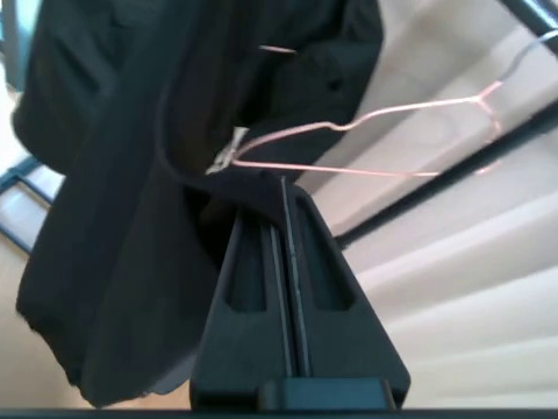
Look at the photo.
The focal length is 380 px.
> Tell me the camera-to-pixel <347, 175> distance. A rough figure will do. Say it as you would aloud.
seventy-nine centimetres
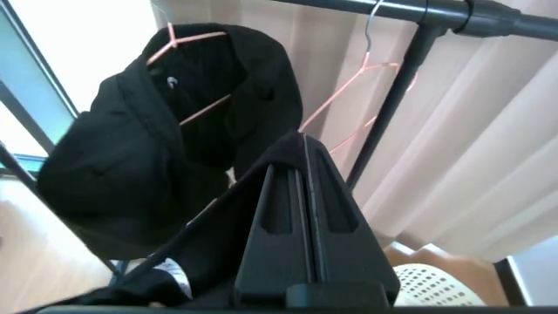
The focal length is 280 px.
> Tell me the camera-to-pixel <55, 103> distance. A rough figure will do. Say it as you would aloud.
one hundred five centimetres
